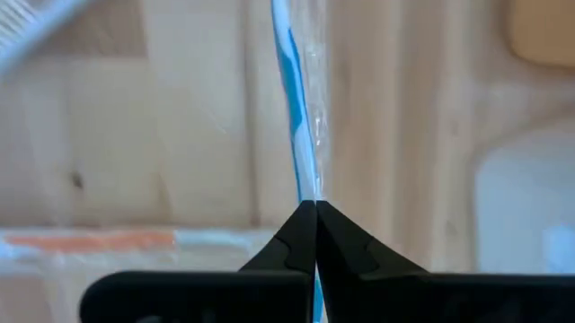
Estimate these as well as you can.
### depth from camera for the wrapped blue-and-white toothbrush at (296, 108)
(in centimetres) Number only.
14.8

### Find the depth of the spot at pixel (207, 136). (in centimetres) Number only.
13.3

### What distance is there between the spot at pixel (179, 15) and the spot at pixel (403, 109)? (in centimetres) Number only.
13.0

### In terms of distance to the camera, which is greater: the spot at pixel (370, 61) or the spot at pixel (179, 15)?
spot at pixel (370, 61)

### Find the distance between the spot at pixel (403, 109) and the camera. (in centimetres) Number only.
17.5

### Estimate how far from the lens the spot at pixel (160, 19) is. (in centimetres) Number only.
11.7

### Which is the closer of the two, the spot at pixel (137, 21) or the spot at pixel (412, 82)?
spot at pixel (137, 21)

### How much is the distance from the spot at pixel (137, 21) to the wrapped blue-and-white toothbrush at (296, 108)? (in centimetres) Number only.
7.7

